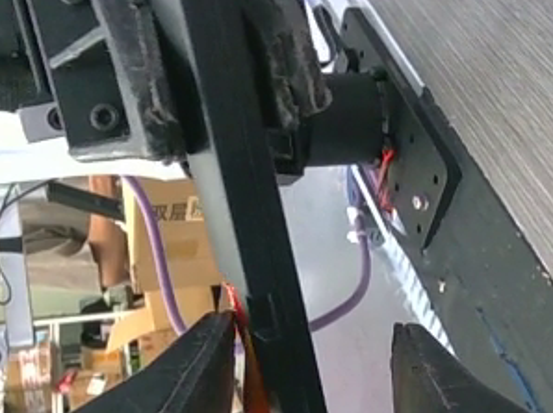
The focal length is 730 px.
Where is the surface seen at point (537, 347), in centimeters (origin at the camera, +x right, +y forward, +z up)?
(12.7, 34.5, -6.9)

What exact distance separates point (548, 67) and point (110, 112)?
22.5 cm

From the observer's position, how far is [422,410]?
0.096 metres

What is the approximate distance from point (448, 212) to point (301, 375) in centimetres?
32.0

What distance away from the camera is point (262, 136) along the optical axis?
11.1cm

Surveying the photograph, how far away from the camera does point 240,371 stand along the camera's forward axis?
0.442 ft

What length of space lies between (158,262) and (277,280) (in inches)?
13.79

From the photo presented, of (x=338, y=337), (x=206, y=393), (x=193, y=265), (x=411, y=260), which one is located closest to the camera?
(x=206, y=393)

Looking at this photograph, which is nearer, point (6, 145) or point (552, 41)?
point (552, 41)

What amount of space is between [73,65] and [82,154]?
2.1cm

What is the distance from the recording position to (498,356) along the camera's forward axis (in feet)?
1.239

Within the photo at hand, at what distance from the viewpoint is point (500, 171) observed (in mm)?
372

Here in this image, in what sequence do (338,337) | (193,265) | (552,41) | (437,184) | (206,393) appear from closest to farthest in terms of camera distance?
(206,393), (552,41), (437,184), (338,337), (193,265)

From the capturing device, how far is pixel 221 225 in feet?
0.402

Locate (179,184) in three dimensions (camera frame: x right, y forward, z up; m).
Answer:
(-0.123, 0.942, 0.027)

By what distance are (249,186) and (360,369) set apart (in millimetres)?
496

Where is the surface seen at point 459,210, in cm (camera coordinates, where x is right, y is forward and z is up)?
(10.5, 41.3, -0.2)

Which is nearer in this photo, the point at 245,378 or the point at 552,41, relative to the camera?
the point at 245,378

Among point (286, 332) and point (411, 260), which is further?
point (411, 260)

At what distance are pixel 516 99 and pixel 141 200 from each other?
23.7 cm

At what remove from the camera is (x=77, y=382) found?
377.0 cm

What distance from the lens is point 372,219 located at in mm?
538

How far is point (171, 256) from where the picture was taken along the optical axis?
3.313 ft
